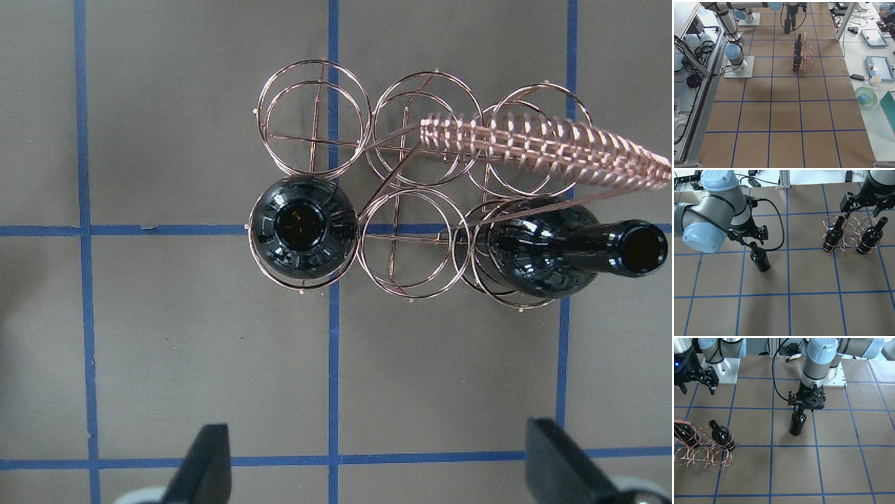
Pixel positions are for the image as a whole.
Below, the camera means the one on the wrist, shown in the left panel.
Which one's closer to my fingers, the wine basket at (x=395, y=240) or the slanted handle at (x=546, y=142)?
The slanted handle.
